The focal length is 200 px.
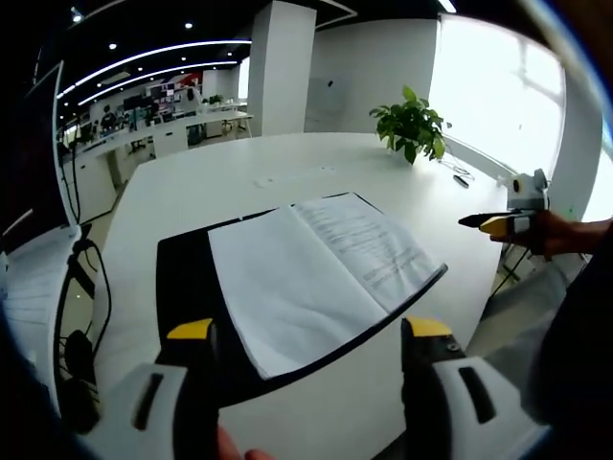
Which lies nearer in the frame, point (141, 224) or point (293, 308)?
point (293, 308)

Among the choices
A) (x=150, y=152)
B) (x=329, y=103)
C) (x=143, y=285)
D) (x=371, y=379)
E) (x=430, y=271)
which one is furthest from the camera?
(x=150, y=152)

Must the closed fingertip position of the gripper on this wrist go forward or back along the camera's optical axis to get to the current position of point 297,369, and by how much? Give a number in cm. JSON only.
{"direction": "forward", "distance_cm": 7.4}

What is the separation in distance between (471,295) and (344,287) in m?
0.26

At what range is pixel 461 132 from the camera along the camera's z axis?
1.66 metres

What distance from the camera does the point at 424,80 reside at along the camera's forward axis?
168.1 cm

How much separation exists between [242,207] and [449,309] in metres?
0.46

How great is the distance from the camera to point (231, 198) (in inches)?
18.38

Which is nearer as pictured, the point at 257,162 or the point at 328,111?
the point at 257,162

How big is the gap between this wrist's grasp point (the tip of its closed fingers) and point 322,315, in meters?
0.14

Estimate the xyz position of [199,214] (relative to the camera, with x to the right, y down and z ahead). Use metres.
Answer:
(-0.247, -0.037, 0.410)

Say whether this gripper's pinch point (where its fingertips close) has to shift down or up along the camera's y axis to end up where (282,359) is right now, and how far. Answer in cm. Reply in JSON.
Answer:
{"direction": "down", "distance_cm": 9.1}

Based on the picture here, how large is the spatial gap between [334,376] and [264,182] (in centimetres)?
49.5

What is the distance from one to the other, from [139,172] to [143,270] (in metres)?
0.64

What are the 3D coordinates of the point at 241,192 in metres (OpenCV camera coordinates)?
(-0.173, -0.099, 0.497)

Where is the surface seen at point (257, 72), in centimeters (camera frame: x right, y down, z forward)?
(-73.6, -225.2, 216.1)

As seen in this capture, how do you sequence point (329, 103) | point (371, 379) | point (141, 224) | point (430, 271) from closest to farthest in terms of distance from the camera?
point (371, 379)
point (430, 271)
point (141, 224)
point (329, 103)

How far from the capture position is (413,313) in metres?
0.26

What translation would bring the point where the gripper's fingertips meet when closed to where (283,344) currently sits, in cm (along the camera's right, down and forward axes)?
(-3.4, 7.8, 9.7)

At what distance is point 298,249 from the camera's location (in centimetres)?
34.1

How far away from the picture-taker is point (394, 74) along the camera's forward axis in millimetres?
1933

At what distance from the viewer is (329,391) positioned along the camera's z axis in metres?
0.17

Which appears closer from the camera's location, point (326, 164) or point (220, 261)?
point (220, 261)

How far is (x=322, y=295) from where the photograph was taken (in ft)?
0.89

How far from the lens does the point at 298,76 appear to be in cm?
230.5

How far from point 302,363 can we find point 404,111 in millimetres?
997

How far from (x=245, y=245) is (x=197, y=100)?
4.39 metres
